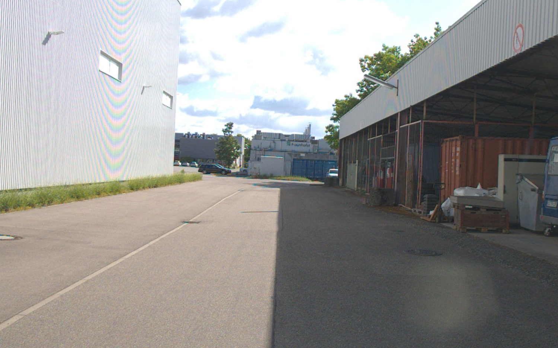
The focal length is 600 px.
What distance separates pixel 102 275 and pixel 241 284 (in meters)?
2.16

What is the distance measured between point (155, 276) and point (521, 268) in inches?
224

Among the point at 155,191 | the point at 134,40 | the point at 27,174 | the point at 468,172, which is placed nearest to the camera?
the point at 468,172

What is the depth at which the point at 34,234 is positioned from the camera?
12111mm

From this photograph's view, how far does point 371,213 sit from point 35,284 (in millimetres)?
14384

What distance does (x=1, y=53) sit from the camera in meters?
19.8

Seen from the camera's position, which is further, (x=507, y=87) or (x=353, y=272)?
(x=507, y=87)

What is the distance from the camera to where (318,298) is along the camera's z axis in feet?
23.2

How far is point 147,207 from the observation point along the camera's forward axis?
2025 cm

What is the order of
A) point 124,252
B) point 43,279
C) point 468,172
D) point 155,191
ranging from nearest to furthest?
point 43,279 < point 124,252 < point 468,172 < point 155,191

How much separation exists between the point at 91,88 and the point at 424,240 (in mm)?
20972

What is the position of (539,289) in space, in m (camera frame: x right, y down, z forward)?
(3.42, 1.44, 7.87)

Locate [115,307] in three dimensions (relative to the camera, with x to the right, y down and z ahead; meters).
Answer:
(-1.76, 1.38, 6.53)

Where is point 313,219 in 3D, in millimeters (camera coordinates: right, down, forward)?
(1025, 1293, 18019)

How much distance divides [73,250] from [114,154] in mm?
24097

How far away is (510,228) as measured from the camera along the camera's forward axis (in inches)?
605

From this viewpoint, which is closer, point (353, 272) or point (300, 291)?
point (300, 291)

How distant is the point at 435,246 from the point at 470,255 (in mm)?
1232

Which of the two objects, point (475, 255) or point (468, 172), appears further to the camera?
point (468, 172)

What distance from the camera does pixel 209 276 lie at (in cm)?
838

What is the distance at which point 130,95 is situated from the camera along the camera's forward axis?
3659 centimetres

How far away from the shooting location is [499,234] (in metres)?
14.6

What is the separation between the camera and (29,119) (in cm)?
2231
